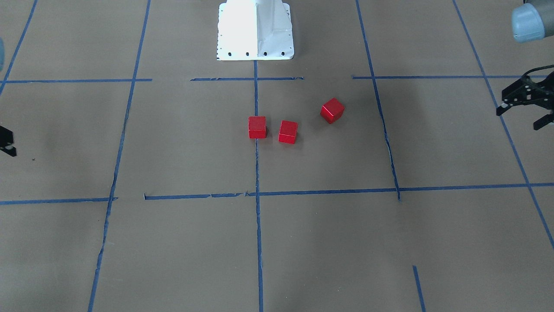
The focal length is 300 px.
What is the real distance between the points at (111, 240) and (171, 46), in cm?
65.4
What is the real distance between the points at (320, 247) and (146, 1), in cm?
107.1
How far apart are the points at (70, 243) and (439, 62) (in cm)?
127.1
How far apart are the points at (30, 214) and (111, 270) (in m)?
0.272
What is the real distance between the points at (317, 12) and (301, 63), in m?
0.261
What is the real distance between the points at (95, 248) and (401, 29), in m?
1.226
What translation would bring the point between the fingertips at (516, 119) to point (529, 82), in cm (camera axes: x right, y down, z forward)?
-4.8, -6.2, -9.2
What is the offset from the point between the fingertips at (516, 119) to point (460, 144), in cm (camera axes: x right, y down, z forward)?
1.0, 4.8, 23.2
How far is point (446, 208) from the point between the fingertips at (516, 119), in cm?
28.6
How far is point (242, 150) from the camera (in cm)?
88.5
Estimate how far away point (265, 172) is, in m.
0.861
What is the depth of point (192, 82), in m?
0.976
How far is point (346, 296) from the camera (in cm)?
73.8
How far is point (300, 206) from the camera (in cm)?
82.3
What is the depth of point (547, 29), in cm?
58.1
